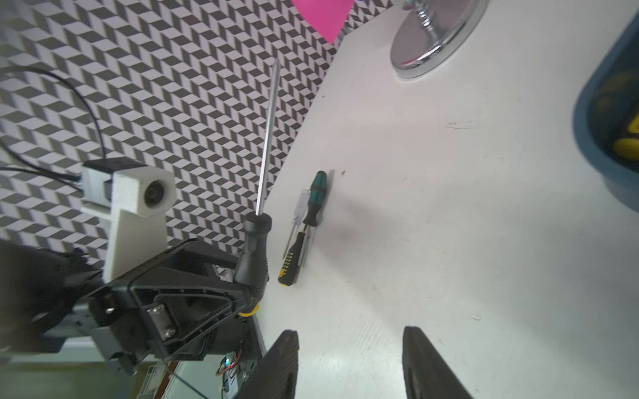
Q: If I'm looking through this camera, how far away is the black-and-yellow screwdriver at pixel column 292, row 257? No need to be exact. Answer in a sentence.
A: In this image, the depth of the black-and-yellow screwdriver at pixel column 292, row 257 is roughly 37 cm.
Q: I'm wondering how far point column 407, row 339 is from the black-and-yellow screwdriver at pixel column 292, row 257. No need to be exact. Answer in a sentence.
A: The segment joining the black-and-yellow screwdriver at pixel column 292, row 257 and point column 407, row 339 has a length of 30 cm.
Q: Between point column 126, row 336 and point column 407, row 339, which is further from where the shot was taken? Answer in a sentence.
A: Between point column 126, row 336 and point column 407, row 339, the one that lies farther from the camera is point column 126, row 336.
Q: Depth reading at point column 506, row 300? No need to be exact. Answer in a sentence.
A: From where the picture was taken, point column 506, row 300 is about 16 cm away.
Q: At what distance from the camera does point column 364, row 294 appear? No need to be exact. Answer in a sentence.
A: Point column 364, row 294 sits 26 cm from the camera.
Q: How far back from the lens is point column 76, row 296? No need to be exact. Answer in a sentence.
A: Looking through the camera, point column 76, row 296 is about 18 cm away.
Q: distance camera point column 452, row 323
No need to be exact. Answer in a sentence.
A: Seen from the camera, point column 452, row 323 lies at a depth of 18 cm.
Q: Depth to point column 562, row 101, please. No need to be exact. Answer in a sentence.
A: The z-distance from the camera to point column 562, row 101 is 18 cm.
